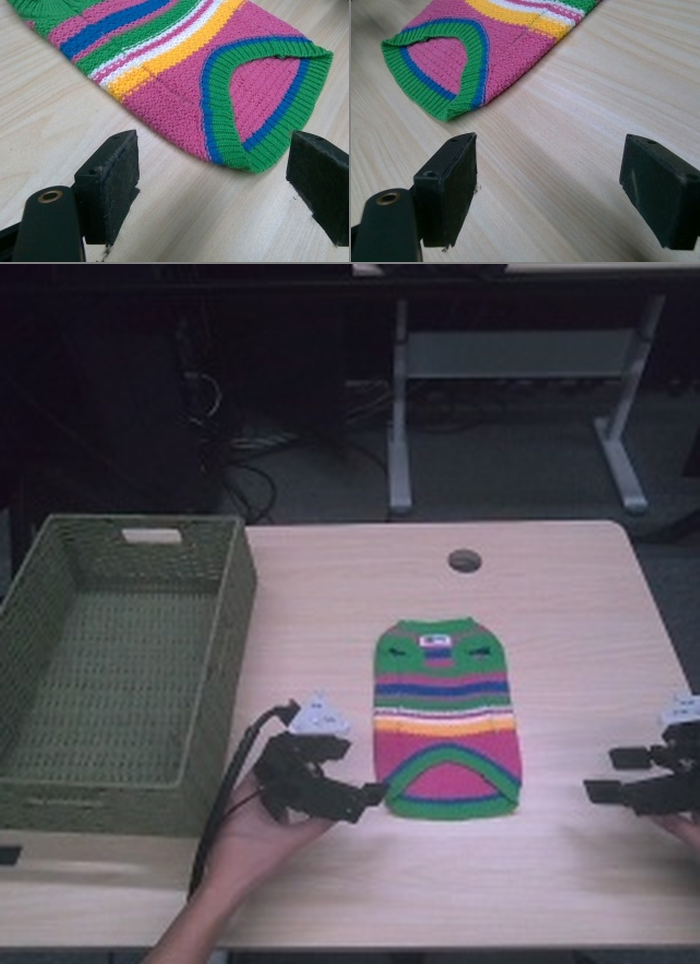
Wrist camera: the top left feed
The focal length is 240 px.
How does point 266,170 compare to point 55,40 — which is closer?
point 266,170

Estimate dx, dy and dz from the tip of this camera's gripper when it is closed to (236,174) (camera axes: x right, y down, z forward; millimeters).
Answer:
(21, 20, 36)

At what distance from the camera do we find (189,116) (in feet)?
0.517

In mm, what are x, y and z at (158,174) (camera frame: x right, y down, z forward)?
(-9, 26, 144)

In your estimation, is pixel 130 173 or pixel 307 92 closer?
pixel 130 173

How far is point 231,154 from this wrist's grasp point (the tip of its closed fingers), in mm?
37

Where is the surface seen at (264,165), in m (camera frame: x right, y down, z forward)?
(0.057, 0.022, 0.146)

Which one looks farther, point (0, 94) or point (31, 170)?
point (0, 94)

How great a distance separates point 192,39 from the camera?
0.193m

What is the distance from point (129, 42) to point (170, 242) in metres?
0.144

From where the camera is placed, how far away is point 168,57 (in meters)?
0.181

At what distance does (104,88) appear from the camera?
0.169 metres

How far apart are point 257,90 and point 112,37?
0.119m

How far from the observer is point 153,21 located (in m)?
0.199

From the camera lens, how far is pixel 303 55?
0.642 ft

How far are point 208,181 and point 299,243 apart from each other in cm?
6.3

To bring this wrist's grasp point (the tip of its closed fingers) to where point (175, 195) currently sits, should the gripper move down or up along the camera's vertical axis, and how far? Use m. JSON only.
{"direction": "down", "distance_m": 0.030}

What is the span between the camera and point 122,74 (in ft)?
0.553

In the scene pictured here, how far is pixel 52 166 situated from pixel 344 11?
317 mm

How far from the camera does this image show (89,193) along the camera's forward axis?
0.226 ft

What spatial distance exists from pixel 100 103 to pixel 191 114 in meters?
0.062

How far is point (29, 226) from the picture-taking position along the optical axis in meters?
0.057

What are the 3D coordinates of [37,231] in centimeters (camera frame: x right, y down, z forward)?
(-3.0, 2.2, 5.5)

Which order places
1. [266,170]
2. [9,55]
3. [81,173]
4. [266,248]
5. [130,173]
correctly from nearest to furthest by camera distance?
[81,173]
[130,173]
[266,248]
[266,170]
[9,55]

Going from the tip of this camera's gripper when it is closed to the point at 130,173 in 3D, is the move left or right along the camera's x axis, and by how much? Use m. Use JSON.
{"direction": "left", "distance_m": 0.035}

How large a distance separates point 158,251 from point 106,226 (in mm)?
66

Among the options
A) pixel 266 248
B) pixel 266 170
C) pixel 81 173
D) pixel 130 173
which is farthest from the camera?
pixel 266 170
